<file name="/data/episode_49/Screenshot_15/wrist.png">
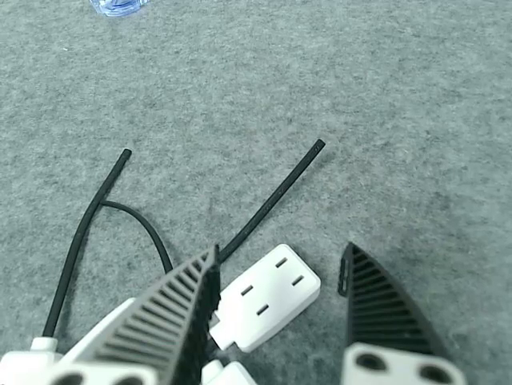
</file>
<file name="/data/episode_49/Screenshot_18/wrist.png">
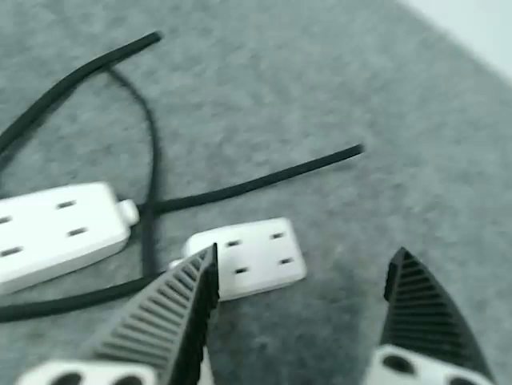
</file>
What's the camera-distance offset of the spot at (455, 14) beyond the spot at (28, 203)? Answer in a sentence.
It's 223mm farther away.
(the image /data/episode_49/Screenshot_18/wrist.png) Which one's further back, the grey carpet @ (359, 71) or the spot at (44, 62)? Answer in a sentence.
The grey carpet @ (359, 71) is the more distant one.
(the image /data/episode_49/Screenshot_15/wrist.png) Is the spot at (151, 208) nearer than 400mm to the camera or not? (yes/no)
yes
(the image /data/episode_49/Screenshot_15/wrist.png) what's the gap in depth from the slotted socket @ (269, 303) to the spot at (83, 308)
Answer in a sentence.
It's 28mm farther away.
